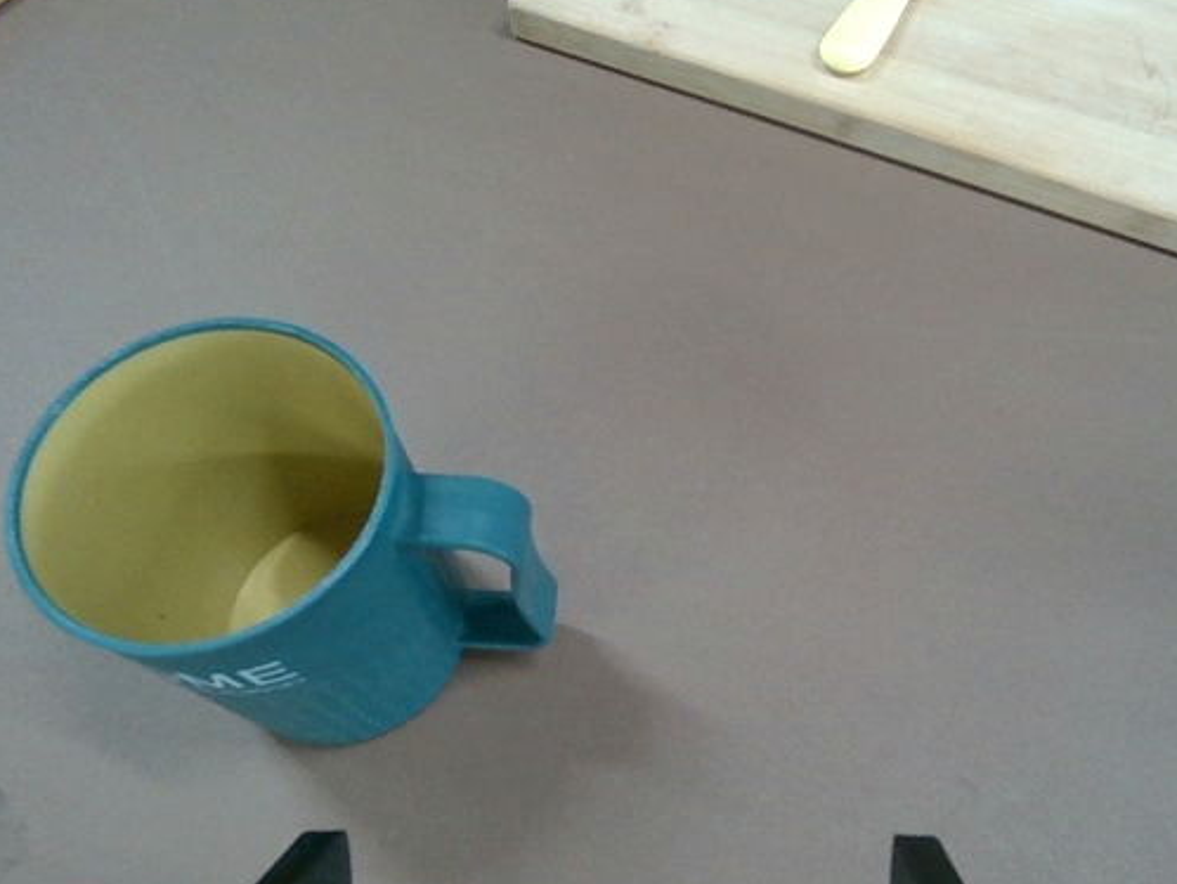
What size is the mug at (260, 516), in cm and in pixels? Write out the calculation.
Actual size ≈ 13.0 cm
Edge pixels: (49, 414), (531, 649)
Size in pixels = sqrt((531 - 49)^2 + (649 - 414)^2) = 536 px
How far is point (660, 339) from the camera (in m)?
0.326
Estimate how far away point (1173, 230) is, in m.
0.333
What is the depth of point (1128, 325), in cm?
32.7
